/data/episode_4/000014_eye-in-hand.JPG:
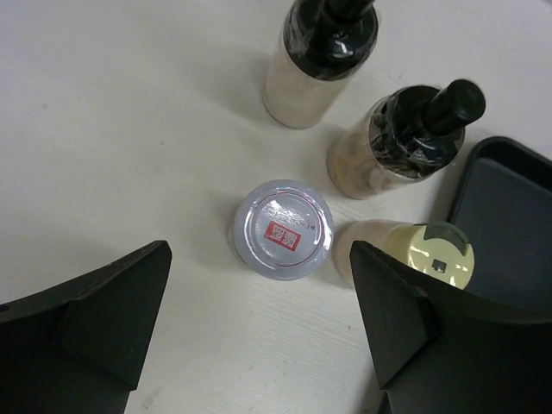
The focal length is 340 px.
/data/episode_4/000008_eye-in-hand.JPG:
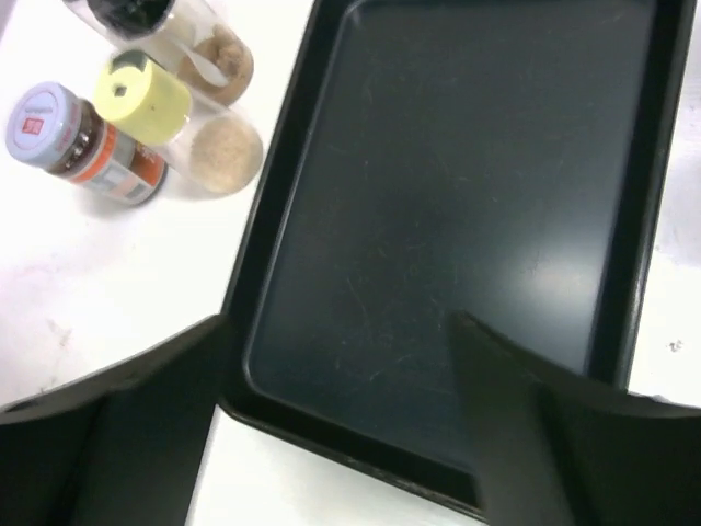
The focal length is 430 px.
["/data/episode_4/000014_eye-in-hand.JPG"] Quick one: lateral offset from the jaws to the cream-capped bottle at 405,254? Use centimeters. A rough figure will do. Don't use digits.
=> Right by nine centimetres.
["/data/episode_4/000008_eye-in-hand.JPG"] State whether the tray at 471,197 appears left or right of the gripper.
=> Right.
